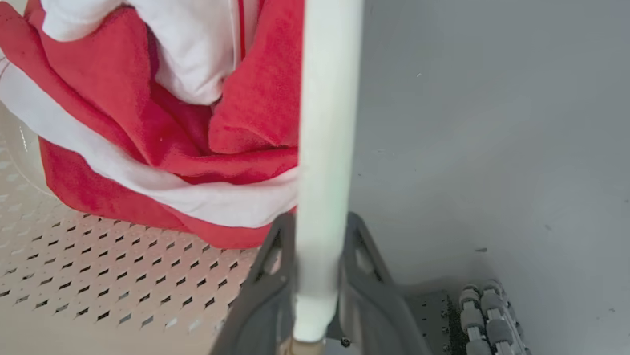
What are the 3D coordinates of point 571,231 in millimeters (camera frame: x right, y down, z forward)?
(264, 56, 405)

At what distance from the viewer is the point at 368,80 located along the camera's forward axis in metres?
0.41

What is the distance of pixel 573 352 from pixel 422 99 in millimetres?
345

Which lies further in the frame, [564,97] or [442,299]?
[442,299]

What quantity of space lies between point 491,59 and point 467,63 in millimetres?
21

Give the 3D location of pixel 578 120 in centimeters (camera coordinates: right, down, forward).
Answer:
(24.6, -5.3, 37.2)

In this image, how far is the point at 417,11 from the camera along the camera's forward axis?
1.257ft

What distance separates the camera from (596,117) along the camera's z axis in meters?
0.37

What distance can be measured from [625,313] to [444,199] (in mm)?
232

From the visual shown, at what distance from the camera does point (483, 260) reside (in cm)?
44.2

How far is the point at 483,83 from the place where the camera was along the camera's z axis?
38.6 centimetres

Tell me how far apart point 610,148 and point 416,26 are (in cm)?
21.6

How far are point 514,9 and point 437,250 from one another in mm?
254

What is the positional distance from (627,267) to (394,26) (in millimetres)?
343

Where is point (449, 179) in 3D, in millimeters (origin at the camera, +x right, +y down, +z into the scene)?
(142, 2, 424)

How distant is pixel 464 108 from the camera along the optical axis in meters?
0.40

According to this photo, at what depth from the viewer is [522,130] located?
38.9cm

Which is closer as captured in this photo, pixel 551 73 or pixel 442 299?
pixel 551 73

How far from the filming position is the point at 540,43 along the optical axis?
0.36m

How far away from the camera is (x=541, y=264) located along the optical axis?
42.5 cm
